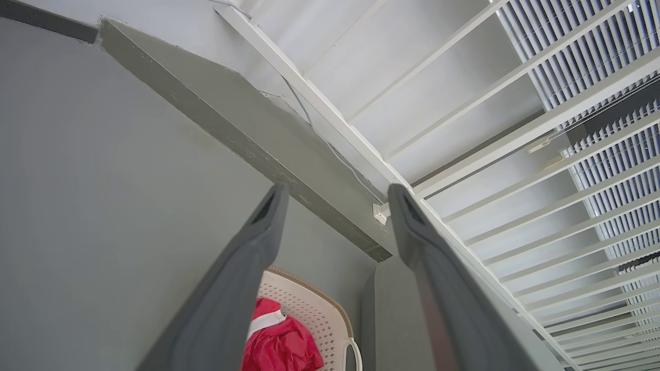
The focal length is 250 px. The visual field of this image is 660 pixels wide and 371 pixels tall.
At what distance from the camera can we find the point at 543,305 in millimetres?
1210

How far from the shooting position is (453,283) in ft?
0.21

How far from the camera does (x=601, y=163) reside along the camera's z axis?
813 millimetres

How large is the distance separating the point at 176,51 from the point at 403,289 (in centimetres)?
84.1

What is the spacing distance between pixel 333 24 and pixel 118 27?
58.0 centimetres

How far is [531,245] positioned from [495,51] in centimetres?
79.7

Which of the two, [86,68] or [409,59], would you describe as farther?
[409,59]

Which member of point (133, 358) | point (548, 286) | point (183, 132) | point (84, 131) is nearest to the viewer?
point (133, 358)

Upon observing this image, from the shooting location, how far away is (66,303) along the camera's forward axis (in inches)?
12.64

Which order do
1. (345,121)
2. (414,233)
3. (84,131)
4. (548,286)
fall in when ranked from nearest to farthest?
(414,233)
(84,131)
(345,121)
(548,286)

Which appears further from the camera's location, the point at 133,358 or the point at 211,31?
the point at 211,31

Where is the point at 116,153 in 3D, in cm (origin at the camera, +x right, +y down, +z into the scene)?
(-41.3, -4.7, 47.4)

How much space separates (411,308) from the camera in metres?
0.57

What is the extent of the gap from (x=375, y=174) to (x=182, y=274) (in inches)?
32.84

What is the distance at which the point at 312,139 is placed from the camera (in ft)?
3.09

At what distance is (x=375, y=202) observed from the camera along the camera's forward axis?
1.05m

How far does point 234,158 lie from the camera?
0.70 m

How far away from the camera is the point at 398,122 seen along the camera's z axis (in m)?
1.01

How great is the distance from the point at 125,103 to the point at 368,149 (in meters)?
0.64

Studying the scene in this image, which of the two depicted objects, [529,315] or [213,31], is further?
[529,315]

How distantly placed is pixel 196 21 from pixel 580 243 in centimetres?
166.6

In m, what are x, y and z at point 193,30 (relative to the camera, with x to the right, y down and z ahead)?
(-0.350, -0.381, 0.631)

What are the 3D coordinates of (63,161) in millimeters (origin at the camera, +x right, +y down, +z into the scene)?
(-449, -29, 401)
